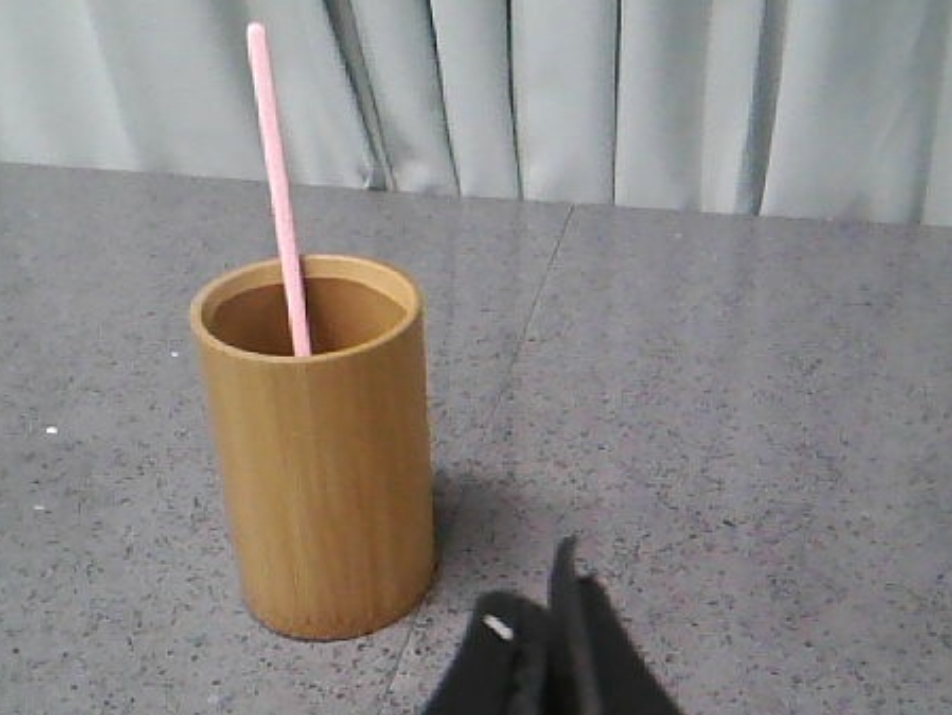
Prompt: Are your fingers closer to the cup or the pale pink chopstick?
Response: cup

